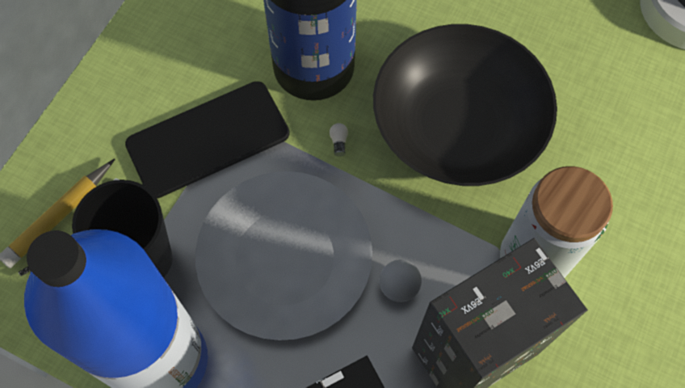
Please tell me the depth of the ball seen at [400, 280] as seen from the camera. Measure in inches.
=> 29.7
Give me the depth of the box seen at [496, 320]. Measure in inches.
=> 24.0
Report the depth value at the plate seen at [283, 255]. Measure in inches.
=> 31.5
distance from camera to the spot at pixel [566, 309]? Measure in inches.
=> 24.1
Depth to the spot at pixel [314, 326], please. Measure in inches.
=> 29.8
Tell me how far into the scene the jar seen at [562, 216] sits, measured from the camera. Measure in inches.
=> 26.0
Give me the depth of the spot at pixel [462, 200]. Measure in inches.
=> 32.5
